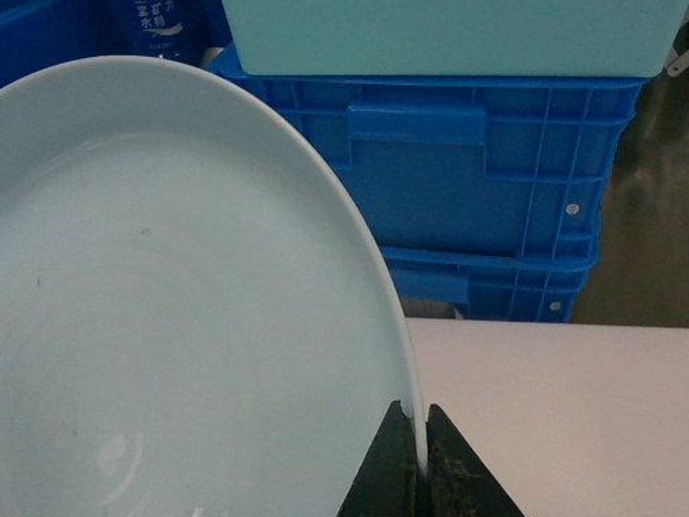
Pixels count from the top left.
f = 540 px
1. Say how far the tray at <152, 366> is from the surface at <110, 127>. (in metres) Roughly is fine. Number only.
0.06
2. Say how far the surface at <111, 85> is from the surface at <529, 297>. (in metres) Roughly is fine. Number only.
0.44
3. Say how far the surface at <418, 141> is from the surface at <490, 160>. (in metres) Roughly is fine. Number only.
0.06
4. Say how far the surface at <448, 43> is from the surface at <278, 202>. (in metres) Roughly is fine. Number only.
0.30
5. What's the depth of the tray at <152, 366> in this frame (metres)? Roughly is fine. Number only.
0.13
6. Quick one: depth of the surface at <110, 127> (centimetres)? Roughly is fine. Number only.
14
